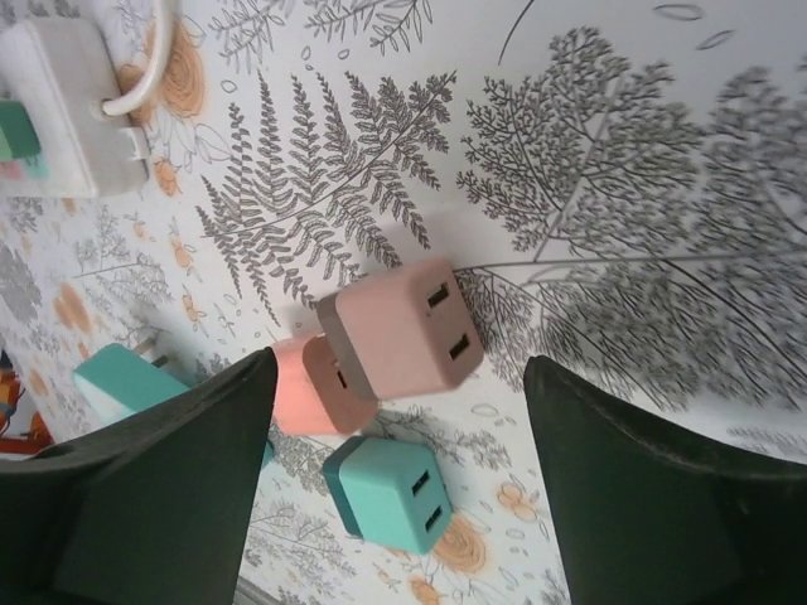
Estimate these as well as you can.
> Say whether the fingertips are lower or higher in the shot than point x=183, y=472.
Higher.
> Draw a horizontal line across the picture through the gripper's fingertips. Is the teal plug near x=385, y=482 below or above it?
Below.
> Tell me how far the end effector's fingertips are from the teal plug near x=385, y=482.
Approximately 6.7 centimetres.
